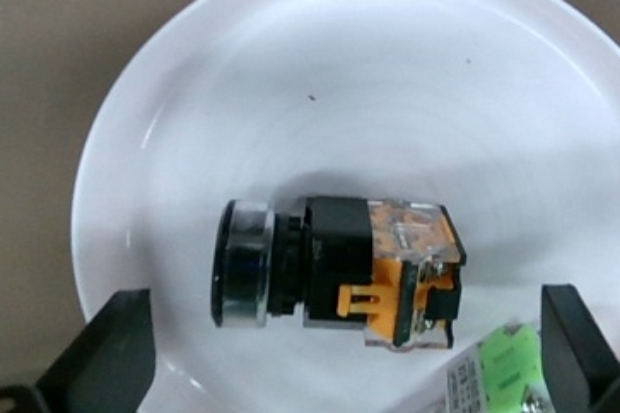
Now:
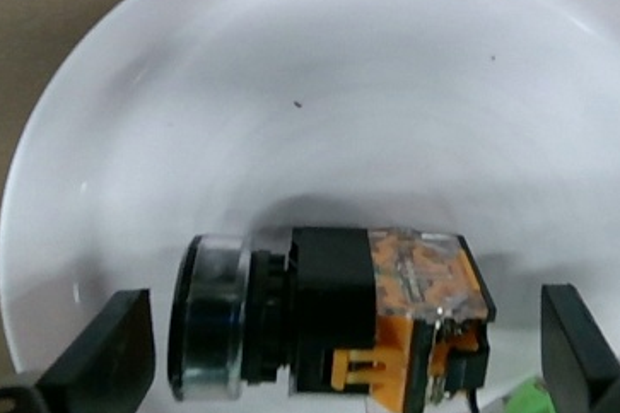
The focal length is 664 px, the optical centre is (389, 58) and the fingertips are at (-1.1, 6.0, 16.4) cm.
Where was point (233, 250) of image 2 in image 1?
[260, 211]
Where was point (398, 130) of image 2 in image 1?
[392, 119]
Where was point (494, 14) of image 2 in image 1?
[469, 27]
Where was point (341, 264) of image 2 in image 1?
[345, 221]
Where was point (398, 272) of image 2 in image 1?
[391, 229]
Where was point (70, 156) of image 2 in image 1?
[128, 139]
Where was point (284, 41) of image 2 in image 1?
[301, 48]
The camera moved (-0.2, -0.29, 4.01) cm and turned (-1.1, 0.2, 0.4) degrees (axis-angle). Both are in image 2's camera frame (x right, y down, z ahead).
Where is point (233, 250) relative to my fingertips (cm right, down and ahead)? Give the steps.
Same point in image 1: (260, 211)
Lens distortion: small
Corrected for the turn = (260, 211) rotated by (1.1, -0.2, -0.4) degrees = (259, 199)
Disparity in y = 199 - 250 = -51 px
Pixels from centre = 199 - 58 = 141 px
Depth = (focal length * move down - pixels from centre * move ahead) / disparity = (664 * (-0.29) - 141 * 4.01) / (-51) = (-192.56 - 565.41) / (-51) = -757.97 / (-51) = 14.9 cm
Right of the camera = (x - centre x) * depth / focal length = (233 - 389) * 14.9 / 664 = -3.5 cm
Down from the camera = (y - centre y) * depth / focal length = (250 - 58) * 14.9 / 664 = 4.3 cm
Offset = (right, down, depth) - fingertips = (-3.5, 4.3, 14.9) - (-1.1, 6.0, 16.4) = (-2.4, -1.7, -1.5) cm
Between the fingers? no
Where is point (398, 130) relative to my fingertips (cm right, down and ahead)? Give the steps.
Same point in image 1: (392, 119)
Lens distortion: small
Corrected for the turn = (392, 119) rotated by (1.1, -0.2, -0.4) degrees = (390, 106)
Disparity in y = 106 - 130 = -24 px
Pixels from centre = 106 - 58 = 48 px
Depth = (focal length * move down - pixels from centre * move ahead) / disparity = (664 * (-0.29) - 48 * 4.01) / (-24) = (-192.56 - 192.48) / (-24) = -385.04 / (-24) = 16.0 cm
Right of the camera = (x - centre x) * depth / focal length = (398 - 389) * 16.0 / 664 = 0.2 cm
Down from the camera = (y - centre y) * depth / focal length = (130 - 58) * 16.0 / 664 = 1.7 cm
Offset = (right, down, depth) - fingertips = (0.2, 1.7, 16.0) - (-1.1, 6.0, 16.4) = (1.3, -4.3, -0.4) cm
Between the fingers? no
